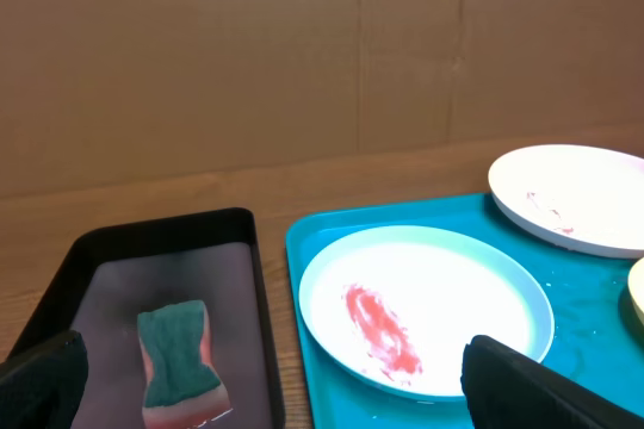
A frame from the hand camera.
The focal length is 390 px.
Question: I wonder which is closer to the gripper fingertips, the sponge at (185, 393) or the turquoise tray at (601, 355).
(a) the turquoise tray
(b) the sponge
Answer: (b)

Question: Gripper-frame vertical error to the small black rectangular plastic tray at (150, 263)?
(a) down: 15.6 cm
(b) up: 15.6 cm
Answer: (a)

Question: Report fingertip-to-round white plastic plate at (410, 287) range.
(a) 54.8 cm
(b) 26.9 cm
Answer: (b)

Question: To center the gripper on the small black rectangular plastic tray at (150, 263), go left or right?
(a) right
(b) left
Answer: (b)

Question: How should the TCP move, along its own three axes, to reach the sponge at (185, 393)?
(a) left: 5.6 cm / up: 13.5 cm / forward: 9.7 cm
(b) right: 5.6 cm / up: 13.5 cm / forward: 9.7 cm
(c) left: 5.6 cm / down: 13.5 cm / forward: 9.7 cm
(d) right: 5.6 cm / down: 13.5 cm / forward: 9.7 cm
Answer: (c)

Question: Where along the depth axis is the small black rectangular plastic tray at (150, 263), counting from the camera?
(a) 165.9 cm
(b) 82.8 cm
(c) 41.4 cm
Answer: (c)

